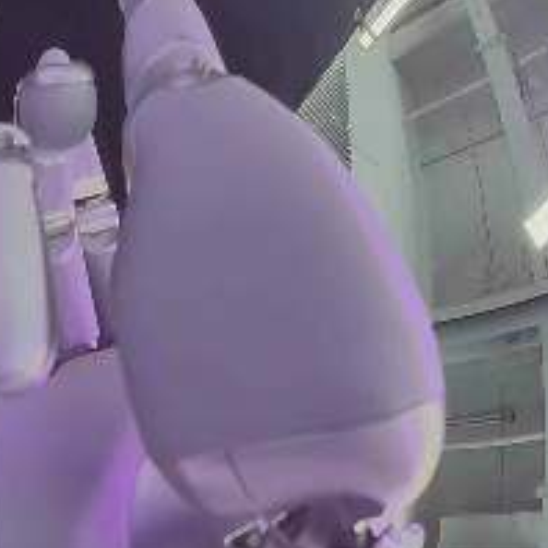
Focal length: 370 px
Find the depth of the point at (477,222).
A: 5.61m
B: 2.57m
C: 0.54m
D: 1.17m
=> B: 2.57m
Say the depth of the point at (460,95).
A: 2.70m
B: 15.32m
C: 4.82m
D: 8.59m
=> A: 2.70m
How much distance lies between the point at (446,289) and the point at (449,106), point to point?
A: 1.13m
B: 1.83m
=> A: 1.13m
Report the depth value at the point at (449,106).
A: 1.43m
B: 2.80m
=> B: 2.80m
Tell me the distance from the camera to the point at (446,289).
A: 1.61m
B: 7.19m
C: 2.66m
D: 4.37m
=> C: 2.66m
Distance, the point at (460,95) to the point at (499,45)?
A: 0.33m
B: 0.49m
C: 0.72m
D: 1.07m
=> B: 0.49m
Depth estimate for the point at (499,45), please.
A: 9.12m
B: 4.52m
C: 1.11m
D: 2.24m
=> D: 2.24m
